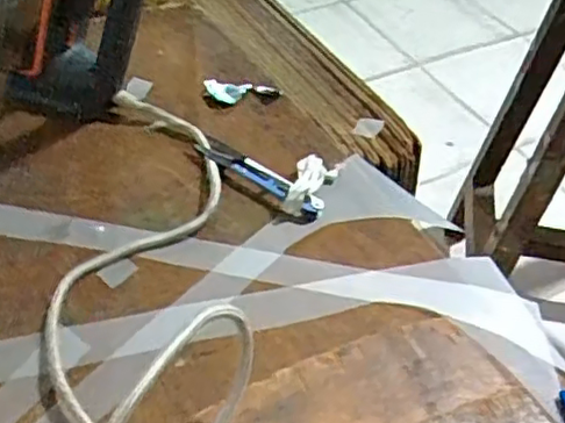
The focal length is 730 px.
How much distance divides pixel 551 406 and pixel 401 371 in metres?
0.093

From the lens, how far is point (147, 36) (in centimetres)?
68.3

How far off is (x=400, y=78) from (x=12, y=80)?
1625mm

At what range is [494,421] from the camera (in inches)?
18.24

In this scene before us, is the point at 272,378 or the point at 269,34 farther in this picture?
the point at 269,34

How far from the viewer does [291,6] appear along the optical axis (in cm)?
238.5

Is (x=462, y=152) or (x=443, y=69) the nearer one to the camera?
(x=462, y=152)

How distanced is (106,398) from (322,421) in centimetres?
13.3

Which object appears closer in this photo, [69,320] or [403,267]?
[69,320]

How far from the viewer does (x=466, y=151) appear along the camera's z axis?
6.287ft

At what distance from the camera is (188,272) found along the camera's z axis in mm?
527

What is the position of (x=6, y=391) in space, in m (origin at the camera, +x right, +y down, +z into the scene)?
(-0.171, 0.111, 0.447)

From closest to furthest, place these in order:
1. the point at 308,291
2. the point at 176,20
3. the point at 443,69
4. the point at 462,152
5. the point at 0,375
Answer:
the point at 0,375, the point at 308,291, the point at 176,20, the point at 462,152, the point at 443,69

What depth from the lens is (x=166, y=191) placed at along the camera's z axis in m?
0.572

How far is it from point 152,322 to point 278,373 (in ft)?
0.294

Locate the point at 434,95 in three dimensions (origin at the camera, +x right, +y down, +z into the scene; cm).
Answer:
(41.6, -31.8, 202.7)

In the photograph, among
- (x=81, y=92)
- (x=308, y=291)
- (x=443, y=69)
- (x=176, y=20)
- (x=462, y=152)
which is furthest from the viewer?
(x=443, y=69)

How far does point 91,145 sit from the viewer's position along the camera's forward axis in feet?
1.966

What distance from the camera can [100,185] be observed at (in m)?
0.571

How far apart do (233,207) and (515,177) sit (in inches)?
57.68

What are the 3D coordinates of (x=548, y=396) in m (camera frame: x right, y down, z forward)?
(0.169, 0.118, 0.480)

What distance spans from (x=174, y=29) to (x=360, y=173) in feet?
0.793

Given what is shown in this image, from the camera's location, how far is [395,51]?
7.204ft
